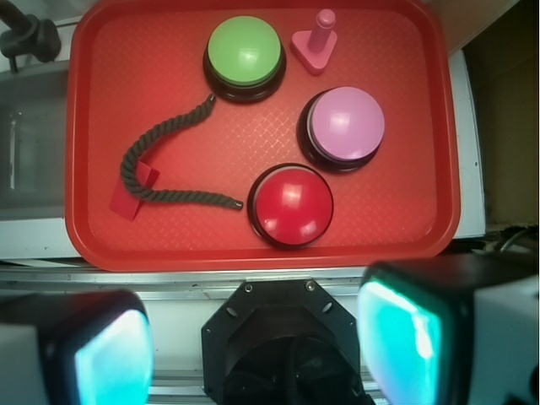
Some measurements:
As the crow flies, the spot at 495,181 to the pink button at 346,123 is 19cm.
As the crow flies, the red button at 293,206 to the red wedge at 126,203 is 17cm.
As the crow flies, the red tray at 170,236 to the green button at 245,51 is 20cm.
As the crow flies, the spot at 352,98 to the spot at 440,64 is 12cm.
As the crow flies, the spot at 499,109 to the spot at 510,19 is 9cm.
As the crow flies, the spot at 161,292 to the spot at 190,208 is 9cm.
